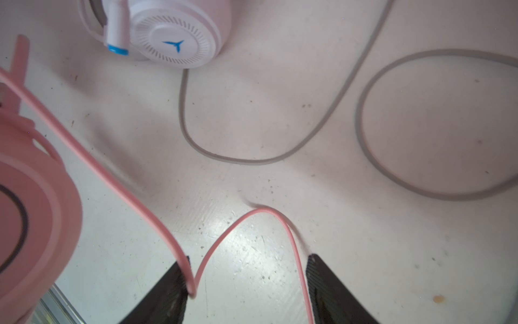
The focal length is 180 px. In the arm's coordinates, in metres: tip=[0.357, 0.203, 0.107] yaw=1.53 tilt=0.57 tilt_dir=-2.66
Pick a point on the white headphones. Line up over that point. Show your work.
White headphones: at (179, 31)
Where the gripper would land: (274, 215)
Offset right in the image ≈ -0.066 m
Offset up in the image ≈ 0.148 m
Image right, in the arm's axes = (cos(yaw), sin(yaw)) = (cos(1.53), sin(1.53)) = (0.041, 0.999)
Image up, in the arm's axes = (-sin(yaw), cos(yaw)) = (-0.999, 0.041)
Move = offset right · image right + offset up · image up = -0.066 · (0.041, 0.999) + 0.148 · (-0.999, 0.041) = (-0.151, -0.060) m
Target = tip + move = (0.357, 0.203) + (-0.151, -0.060) = (0.206, 0.143) m
Length of the move = √((-0.151)² + (-0.060)²) = 0.162 m
Lined up to begin with (within 0.02 m)? 0.162 ≥ 0.02, so no
